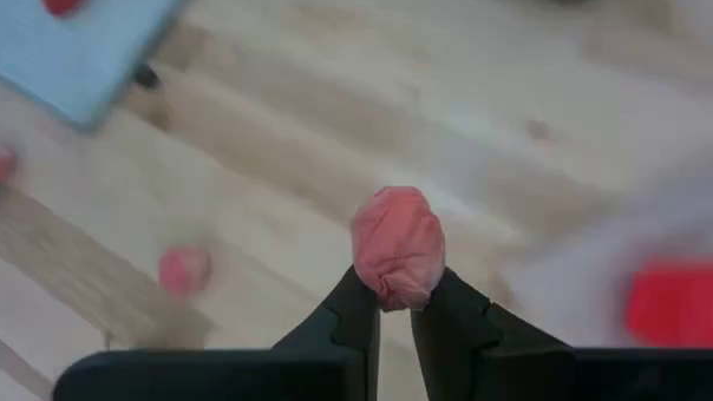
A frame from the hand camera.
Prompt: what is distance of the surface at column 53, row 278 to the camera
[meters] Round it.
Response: I'd estimate 0.26 m.

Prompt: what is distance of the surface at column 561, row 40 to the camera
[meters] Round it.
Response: I'd estimate 0.23 m.

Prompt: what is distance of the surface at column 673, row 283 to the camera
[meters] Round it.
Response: I'd estimate 0.16 m.

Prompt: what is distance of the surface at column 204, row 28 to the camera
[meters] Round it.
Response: I'd estimate 0.28 m.

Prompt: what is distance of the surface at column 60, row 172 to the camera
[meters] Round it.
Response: I'd estimate 0.28 m.

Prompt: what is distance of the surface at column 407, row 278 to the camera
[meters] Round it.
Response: I'd estimate 0.08 m.

